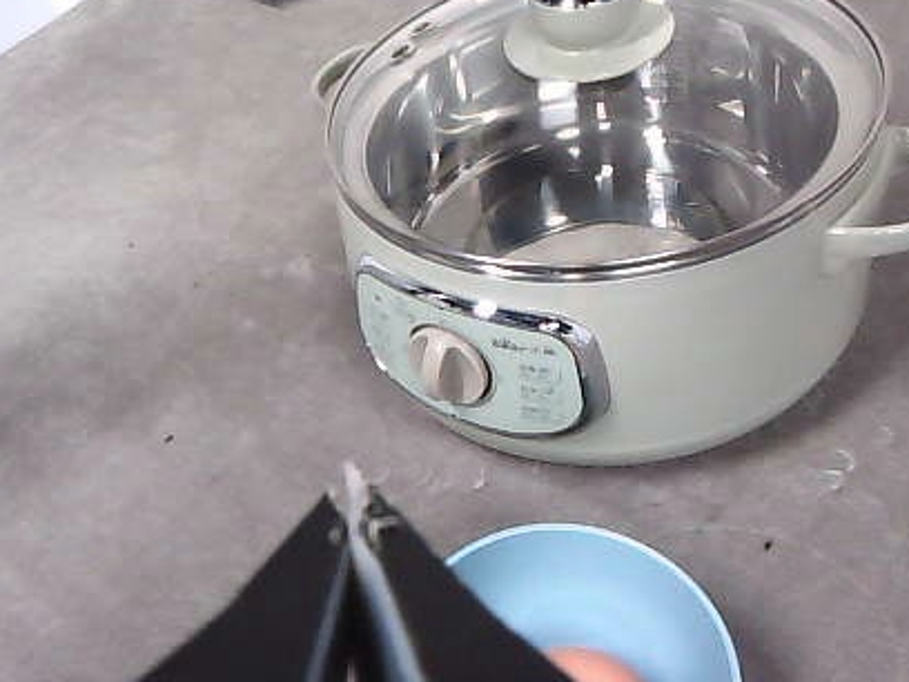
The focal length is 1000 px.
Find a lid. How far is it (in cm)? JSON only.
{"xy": [595, 112], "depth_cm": 52.7}
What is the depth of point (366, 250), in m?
0.436
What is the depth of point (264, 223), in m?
0.661
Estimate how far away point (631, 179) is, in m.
0.541
